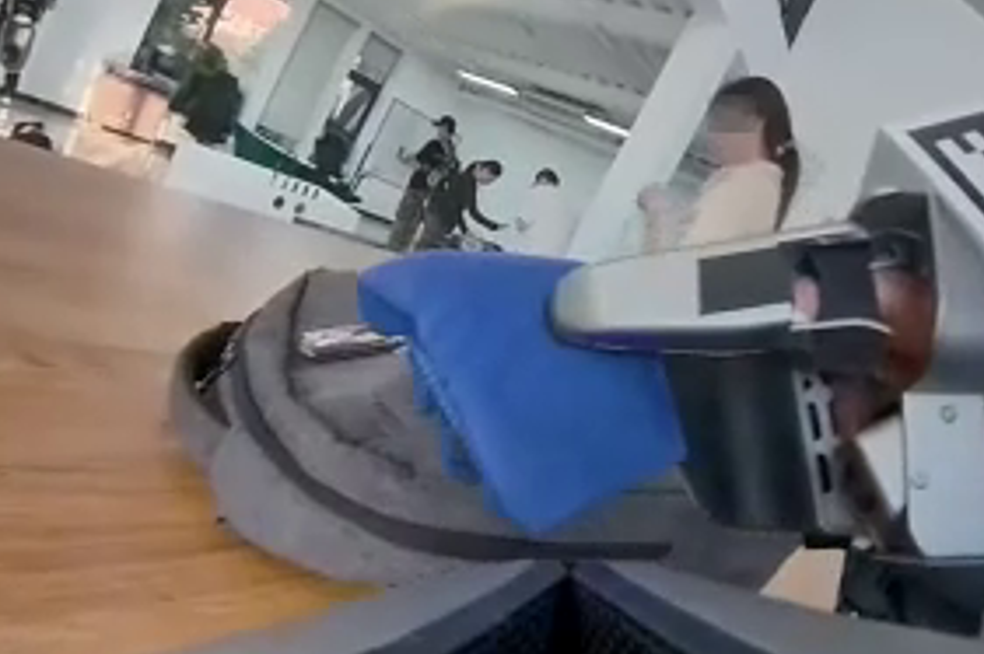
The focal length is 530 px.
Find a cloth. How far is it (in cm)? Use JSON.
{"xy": [558, 428], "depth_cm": 16.4}
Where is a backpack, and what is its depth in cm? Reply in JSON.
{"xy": [323, 459], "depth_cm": 22.8}
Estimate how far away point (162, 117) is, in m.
4.107
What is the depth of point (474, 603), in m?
0.086
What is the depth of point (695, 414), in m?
0.185
